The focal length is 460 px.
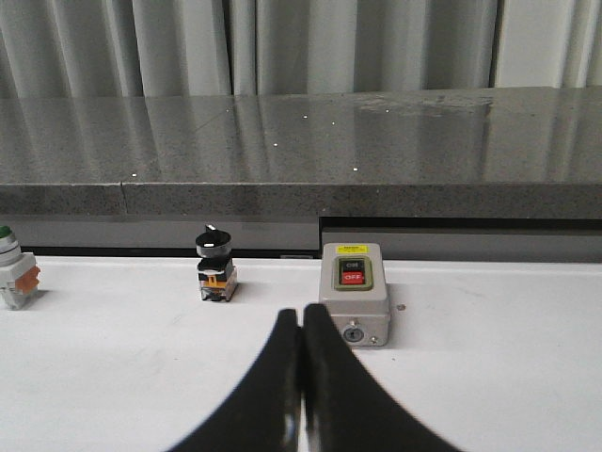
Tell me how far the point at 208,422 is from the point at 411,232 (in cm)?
47.3

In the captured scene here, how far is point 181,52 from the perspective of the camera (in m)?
1.073

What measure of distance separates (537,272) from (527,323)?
3.80 inches

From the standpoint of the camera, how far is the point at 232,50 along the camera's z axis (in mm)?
1041

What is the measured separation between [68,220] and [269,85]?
2.039ft

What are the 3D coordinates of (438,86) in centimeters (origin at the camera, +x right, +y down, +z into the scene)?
(31.5, -28.8, 104.0)

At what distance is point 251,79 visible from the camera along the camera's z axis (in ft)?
3.462

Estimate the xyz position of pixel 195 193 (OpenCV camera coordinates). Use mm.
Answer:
(-114, -24, 513)

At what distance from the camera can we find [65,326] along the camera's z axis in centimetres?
43.9

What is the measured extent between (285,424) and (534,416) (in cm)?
32.7

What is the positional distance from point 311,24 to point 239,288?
750mm

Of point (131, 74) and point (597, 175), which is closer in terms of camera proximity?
point (597, 175)

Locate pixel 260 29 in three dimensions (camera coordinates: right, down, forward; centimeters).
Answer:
(-8.2, -39.9, 100.4)

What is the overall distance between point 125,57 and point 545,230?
0.950 metres

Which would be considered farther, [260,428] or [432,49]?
[432,49]

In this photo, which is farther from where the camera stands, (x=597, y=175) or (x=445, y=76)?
(x=445, y=76)

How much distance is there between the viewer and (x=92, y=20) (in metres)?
1.065

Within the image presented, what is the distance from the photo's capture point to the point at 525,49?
96.0 cm

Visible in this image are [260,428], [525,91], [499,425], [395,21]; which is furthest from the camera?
[395,21]

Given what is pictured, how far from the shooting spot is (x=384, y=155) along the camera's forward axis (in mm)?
584

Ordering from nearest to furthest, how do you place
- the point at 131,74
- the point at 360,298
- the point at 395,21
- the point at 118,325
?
the point at 360,298 → the point at 118,325 → the point at 395,21 → the point at 131,74

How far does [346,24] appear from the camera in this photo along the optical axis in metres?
0.999

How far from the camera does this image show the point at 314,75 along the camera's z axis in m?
1.081
